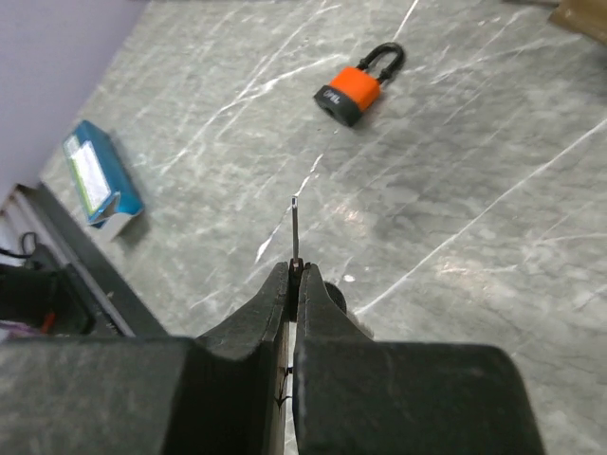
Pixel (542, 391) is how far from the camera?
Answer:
19.7 cm.
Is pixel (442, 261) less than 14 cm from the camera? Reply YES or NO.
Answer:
NO.
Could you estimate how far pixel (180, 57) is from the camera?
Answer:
51.3 cm.
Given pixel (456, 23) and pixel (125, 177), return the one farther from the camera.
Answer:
Pixel (125, 177).
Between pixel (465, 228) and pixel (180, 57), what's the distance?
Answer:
45.5 cm.
